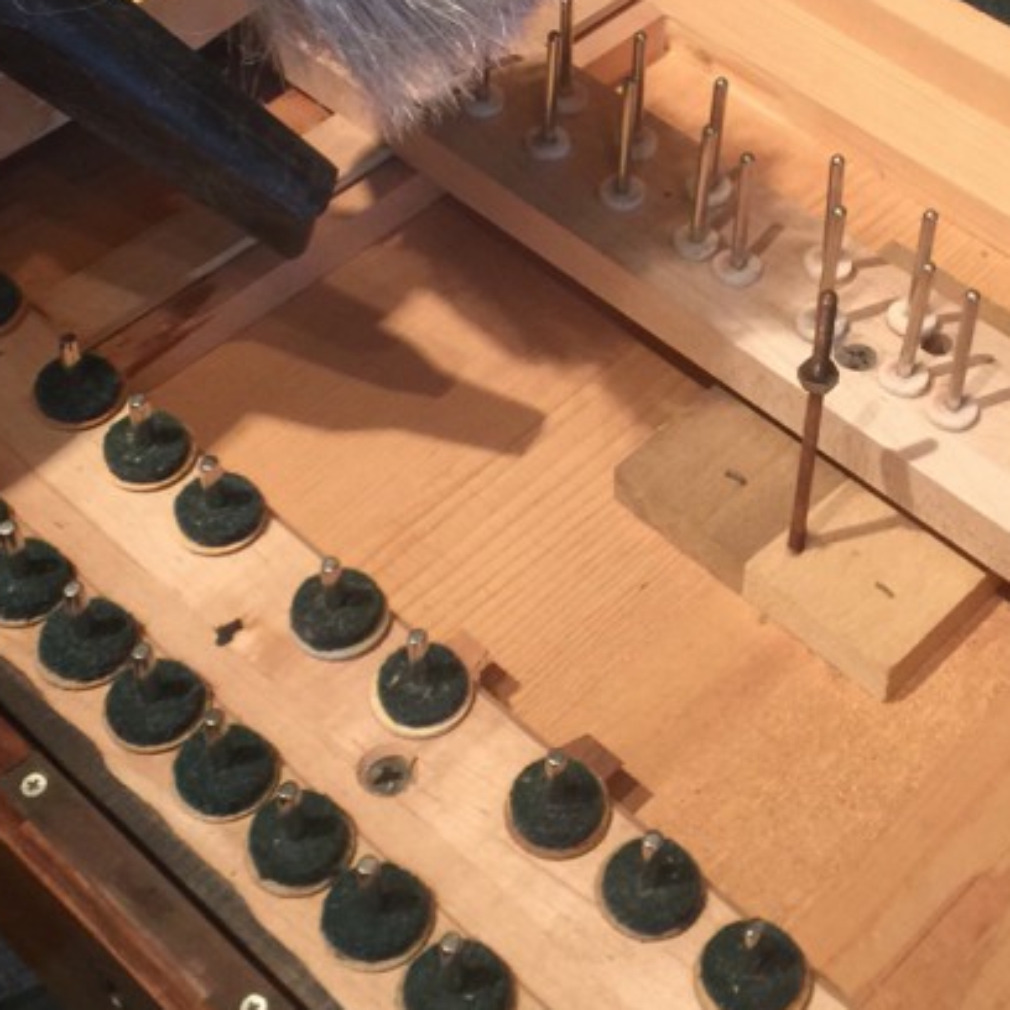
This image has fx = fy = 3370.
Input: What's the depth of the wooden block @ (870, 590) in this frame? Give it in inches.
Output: Approx. 32.1in
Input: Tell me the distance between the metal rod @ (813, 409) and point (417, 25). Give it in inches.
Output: Approx. 5.2in
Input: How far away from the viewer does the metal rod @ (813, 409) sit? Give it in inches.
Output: Approx. 31.6in
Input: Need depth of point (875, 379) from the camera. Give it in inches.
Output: Approx. 33.3in
